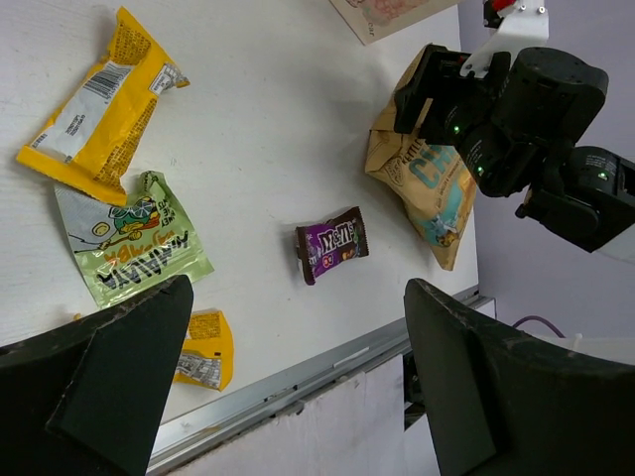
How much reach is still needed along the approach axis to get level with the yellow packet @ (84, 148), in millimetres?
119 mm.
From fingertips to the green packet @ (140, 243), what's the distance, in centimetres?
17.7 cm.
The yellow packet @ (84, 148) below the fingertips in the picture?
No.
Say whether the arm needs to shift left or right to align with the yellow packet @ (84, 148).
Left.
